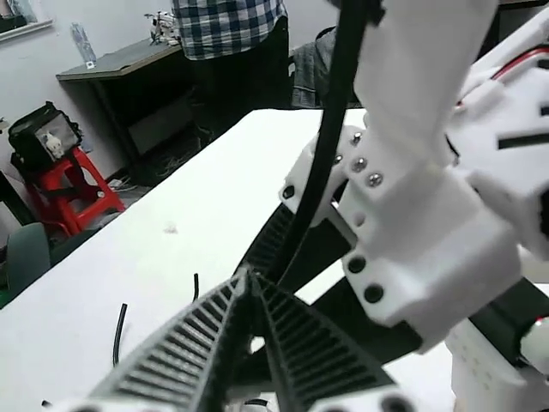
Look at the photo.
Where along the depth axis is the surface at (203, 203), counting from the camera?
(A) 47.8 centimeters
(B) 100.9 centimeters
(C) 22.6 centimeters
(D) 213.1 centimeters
A
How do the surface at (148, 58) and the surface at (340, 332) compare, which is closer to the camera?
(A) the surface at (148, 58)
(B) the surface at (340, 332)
B
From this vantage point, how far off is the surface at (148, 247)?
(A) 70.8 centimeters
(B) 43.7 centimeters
B
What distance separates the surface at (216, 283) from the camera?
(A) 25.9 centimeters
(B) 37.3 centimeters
B
